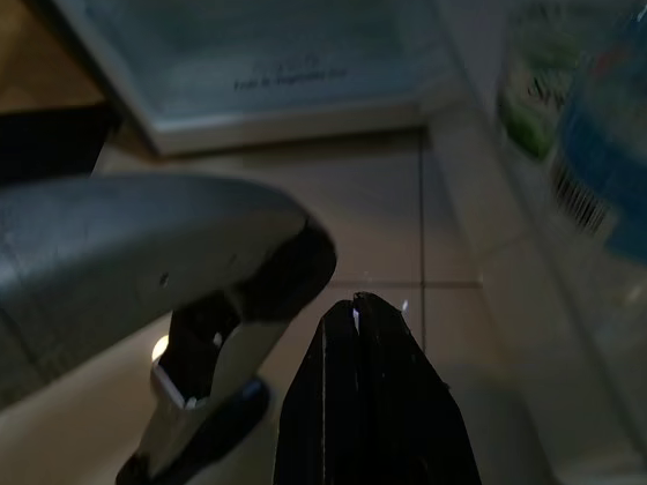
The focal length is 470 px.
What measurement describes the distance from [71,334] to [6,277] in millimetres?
41

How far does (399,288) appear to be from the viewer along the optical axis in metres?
0.615

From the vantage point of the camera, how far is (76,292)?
205mm

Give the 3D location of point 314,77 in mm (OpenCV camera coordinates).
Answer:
(-12, -231, 646)

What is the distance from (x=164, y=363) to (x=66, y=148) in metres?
0.652

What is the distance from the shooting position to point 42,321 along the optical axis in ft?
0.648

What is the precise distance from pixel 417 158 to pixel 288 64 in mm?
236

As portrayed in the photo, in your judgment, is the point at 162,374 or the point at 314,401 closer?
the point at 314,401

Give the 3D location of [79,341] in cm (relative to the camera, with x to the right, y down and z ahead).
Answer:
(-11.5, 4.6, 21.7)

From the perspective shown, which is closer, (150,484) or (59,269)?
(59,269)

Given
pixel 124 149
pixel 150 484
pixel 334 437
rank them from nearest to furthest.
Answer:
1. pixel 334 437
2. pixel 150 484
3. pixel 124 149

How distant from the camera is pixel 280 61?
62.6 cm

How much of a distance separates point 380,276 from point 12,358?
48.0cm

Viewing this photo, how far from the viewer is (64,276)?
19.8 centimetres

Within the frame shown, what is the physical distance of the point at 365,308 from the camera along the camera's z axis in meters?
0.095

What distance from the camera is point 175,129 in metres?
0.722

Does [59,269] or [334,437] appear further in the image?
[59,269]

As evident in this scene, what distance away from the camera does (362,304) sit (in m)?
0.097

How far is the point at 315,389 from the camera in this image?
7.7 centimetres

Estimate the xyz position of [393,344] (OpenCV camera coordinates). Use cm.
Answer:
(1.3, 1.8, 8.4)

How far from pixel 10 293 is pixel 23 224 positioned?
31 millimetres

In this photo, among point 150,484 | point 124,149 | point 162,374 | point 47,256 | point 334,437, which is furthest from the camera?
point 124,149
